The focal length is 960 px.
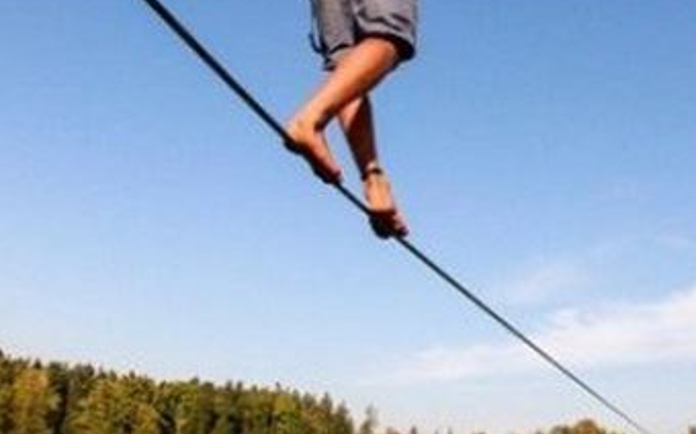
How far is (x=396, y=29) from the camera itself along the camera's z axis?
4092mm

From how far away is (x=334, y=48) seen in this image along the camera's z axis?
4310 mm

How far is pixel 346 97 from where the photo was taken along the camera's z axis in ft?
13.3

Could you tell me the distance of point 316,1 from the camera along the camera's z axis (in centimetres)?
442

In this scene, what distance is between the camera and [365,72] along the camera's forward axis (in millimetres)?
4054

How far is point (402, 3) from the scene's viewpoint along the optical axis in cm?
414

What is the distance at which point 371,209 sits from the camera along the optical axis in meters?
4.79
